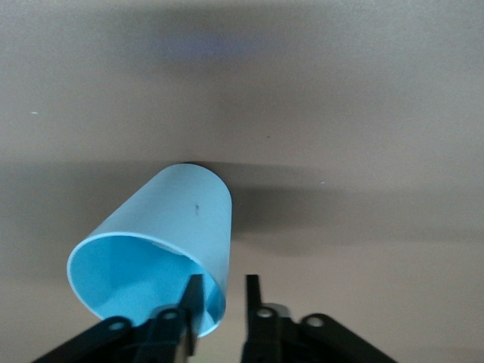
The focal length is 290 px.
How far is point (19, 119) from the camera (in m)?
0.191
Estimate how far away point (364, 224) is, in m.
0.198
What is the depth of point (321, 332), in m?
0.103
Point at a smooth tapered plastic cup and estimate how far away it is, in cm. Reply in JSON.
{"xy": [131, 268], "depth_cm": 17.4}
